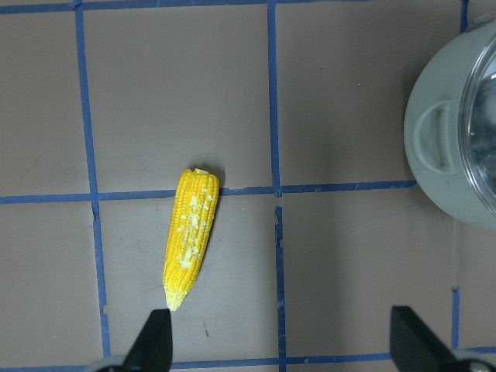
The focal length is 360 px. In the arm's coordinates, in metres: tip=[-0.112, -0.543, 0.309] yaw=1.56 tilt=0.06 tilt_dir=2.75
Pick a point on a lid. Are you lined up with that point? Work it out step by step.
Lid: at (483, 104)
Going straight down, the gripper lands at: (256, 217)
Offset right in the image ≈ 0.270 m
Offset up in the image ≈ 0.134 m
Image right, in the arm's axes = (cos(yaw), sin(yaw)) = (cos(1.56), sin(1.56)) = (0.011, 1.000)
Image up, in the arm's axes = (-sin(yaw), cos(yaw)) = (-1.000, 0.011)
Move = offset right × image right + offset up × image up = 0.270 × (0.011, 1.000) + 0.134 × (-1.000, 0.011) = (-0.131, 0.271) m
New position = tip + move = (-0.112, -0.543) + (-0.131, 0.271) = (-0.243, -0.272) m
Length of the move = √((-0.131)² + 0.271²) = 0.301 m
Lined up (within 0.02 m)? 0.301 ≥ 0.02, so no
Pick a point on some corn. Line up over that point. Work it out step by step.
Corn: at (197, 193)
Going straight down, the gripper lands at: (256, 217)
Offset right in the image ≈ -0.070 m
Offset up in the image ≈ 0.036 m
Image right, in the arm's axes = (cos(yaw), sin(yaw)) = (cos(1.56), sin(1.56)) = (0.011, 1.000)
Image up, in the arm's axes = (-sin(yaw), cos(yaw)) = (-1.000, 0.011)
Move = offset right × image right + offset up × image up = -0.070 × (0.011, 1.000) + 0.036 × (-1.000, 0.011) = (-0.037, -0.070) m
New position = tip + move = (-0.112, -0.543) + (-0.037, -0.070) = (-0.149, -0.613) m
Length of the move = √((-0.037)² + (-0.070)²) = 0.079 m
Lined up to begin with (within 0.02 m)? 0.079 ≥ 0.02, so no
